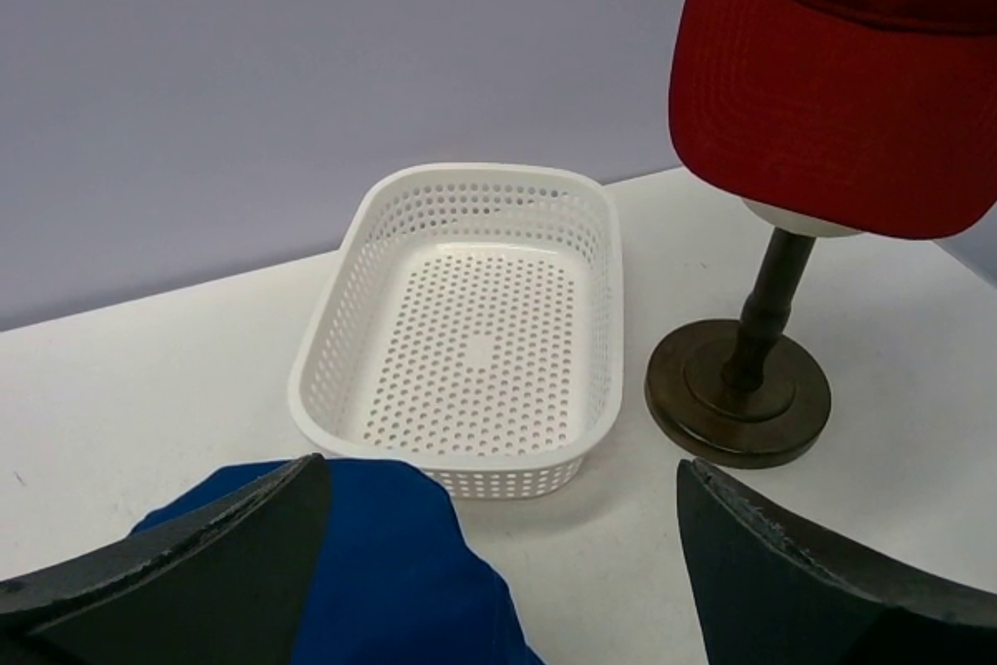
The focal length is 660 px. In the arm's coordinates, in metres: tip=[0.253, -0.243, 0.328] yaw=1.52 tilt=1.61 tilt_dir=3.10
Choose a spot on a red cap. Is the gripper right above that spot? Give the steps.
Red cap: pixel (883, 111)
Where the gripper would land: (507, 638)
Gap right in the picture ≈ 0.144 m
Gap up in the picture ≈ 0.171 m
Picture right, in the arm's axes = (cos(yaw), sin(yaw)) = (cos(1.52), sin(1.52)) = (0.051, 0.999)
Picture up, in the arm's axes = (-sin(yaw), cos(yaw)) = (-0.999, 0.051)
Move = gap right × picture right + gap up × picture up = 0.144 × (0.051, 0.999) + 0.171 × (-0.999, 0.051) = (-0.163, 0.153) m
Goal = tip + move = (0.253, -0.243) + (-0.163, 0.153) = (0.090, -0.090) m
Length of the move = √((-0.163)² + 0.153²) = 0.224 m
Lined up (within 0.02 m)? 0.224 ≥ 0.02, so no
